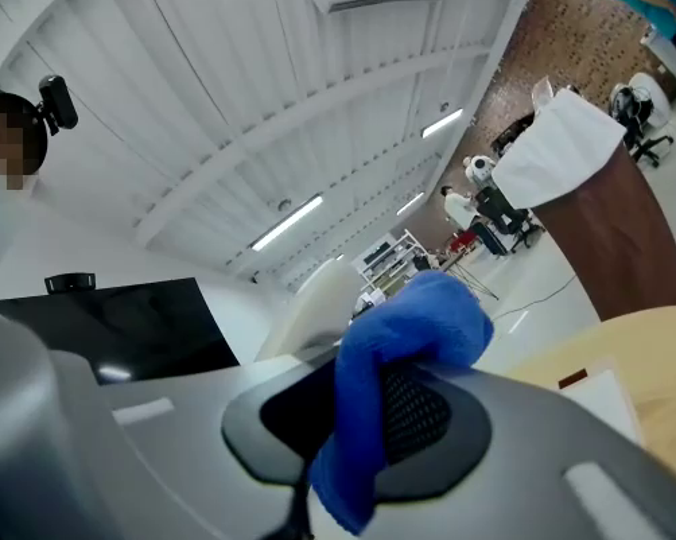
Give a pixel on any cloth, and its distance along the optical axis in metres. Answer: (x=401, y=342), 0.082 meters
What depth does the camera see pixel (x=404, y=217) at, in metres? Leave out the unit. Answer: 4.797
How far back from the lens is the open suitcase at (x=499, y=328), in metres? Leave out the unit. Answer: Open suitcase not visible
